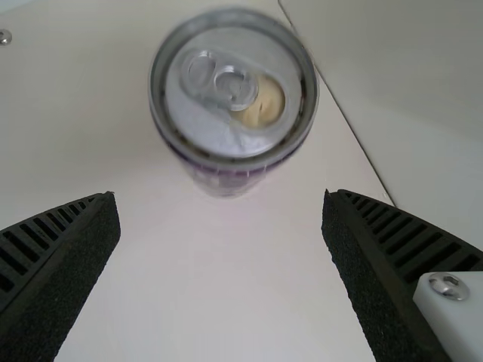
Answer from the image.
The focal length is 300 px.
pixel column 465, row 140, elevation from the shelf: 3 cm
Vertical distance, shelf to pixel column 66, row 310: 15 cm
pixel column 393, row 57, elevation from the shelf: 2 cm
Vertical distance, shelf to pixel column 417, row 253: 16 cm
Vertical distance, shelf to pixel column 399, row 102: 2 cm
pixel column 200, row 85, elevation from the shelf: 0 cm
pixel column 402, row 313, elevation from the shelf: 18 cm
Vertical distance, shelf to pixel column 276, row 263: 0 cm
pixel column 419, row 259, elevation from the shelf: 16 cm
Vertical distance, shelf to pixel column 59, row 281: 16 cm
